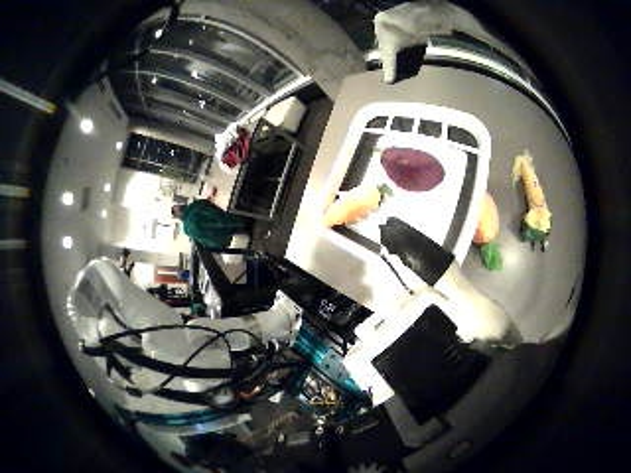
Quick one: depth of the spot at (312, 339)?
(A) 0.84m (B) 0.40m
B

Quick one: depth of the spot at (336, 140)?
(A) 0.52m (B) 2.44m (C) 1.12m
A

Quick one: depth of the spot at (267, 168)?
(A) 2.09m (B) 1.48m
A

Quick one: depth of the spot at (184, 211)?
(A) 0.93m (B) 1.45m
B

Quick one: depth of the spot at (239, 202)?
(A) 1.44m (B) 0.83m (C) 0.48m (D) 2.48m
D

Quick one: depth of the spot at (438, 203)?
(A) 0.03m (B) 0.12m (C) 0.27m (D) 0.06m
C

